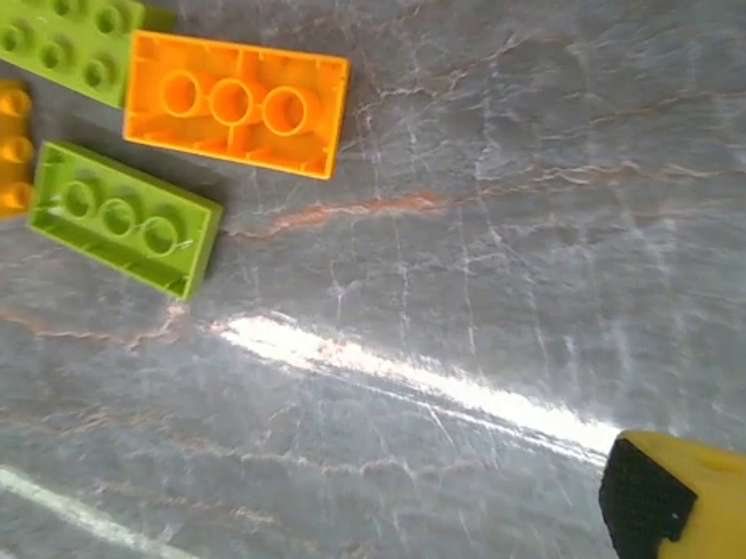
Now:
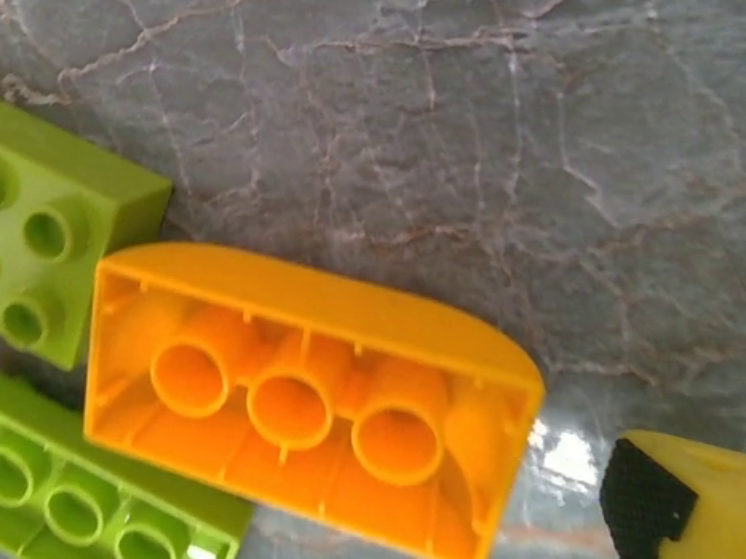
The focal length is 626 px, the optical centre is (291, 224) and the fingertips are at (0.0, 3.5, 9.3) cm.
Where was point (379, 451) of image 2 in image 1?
[276, 119]
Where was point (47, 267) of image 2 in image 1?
[107, 38]
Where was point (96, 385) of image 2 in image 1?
[132, 106]
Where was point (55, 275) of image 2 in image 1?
[111, 43]
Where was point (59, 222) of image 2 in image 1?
[115, 12]
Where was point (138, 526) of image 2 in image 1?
[154, 218]
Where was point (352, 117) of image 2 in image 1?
out of view
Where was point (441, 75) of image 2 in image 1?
out of view
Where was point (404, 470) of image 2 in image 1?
[289, 126]
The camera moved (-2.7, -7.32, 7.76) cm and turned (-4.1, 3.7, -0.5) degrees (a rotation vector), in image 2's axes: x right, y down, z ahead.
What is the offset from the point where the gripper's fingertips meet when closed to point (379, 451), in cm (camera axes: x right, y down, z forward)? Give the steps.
Match in image 1: (276, 119)
Lens distortion: small
Without the rotation = (276, 119) rotated by (4.1, -3.7, 0.5) degrees = (236, 72)
Parallax in y = 72 - 451 = -379 px
Pixels from centre = 72 - 224 = -152 px
Depth = (focal length · move down - pixels from centre · move ahead) / parallax = (626 · (-7.32) - (-152) · 7.76) / (-379) = (-4582.32 - (-1179.52)) / (-379) = -3402.8 / (-379) = 9.0 cm
Right of the camera = (x - centre x) · depth / focal length = (379 - 291) · 9.0 / 626 = 1.3 cm
Down from the camera = (y - centre y) · depth / focal length = (451 - 224) · 9.0 / 626 = 3.3 cm
From the fingertips = (right, down, depth) - fingertips = (1.3, 3.3, 9.0) - (0.0, 3.5, 9.3) = (1.3, -0.2, -0.3) cm
Is that point where the fingertips would close? yes
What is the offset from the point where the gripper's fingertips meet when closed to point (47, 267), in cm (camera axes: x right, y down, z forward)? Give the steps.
Match in image 1: (107, 38)
Lens distortion: small
Without the rotation = (107, 38) rotated by (4.1, -3.7, 0.5) degrees = (59, -18)
Parallax in y = -18 - 267 = -285 px
Pixels from centre = -18 - 224 = -242 px
Depth = (focal length · move down - pixels from centre · move ahead) / parallax = (626 · (-7.32) - (-242) · 7.76) / (-285) = (-4582.32 - (-1877.92)) / (-285) = -2704.4 / (-285) = 9.5 cm
Right of the camera = (x - centre x) · depth / focal length = (47 - 291) · 9.5 / 626 = -3.7 cm
Down from the camera = (y - centre y) · depth / focal length = (267 - 224) · 9.5 / 626 = 0.7 cm
From the fingertips = (right, down, depth) - fingertips = (-3.7, 0.7, 9.5) - (0.0, 3.5, 9.3) = (-3.7, -2.8, 0.2) cm
Is that point where the fingertips would close? no
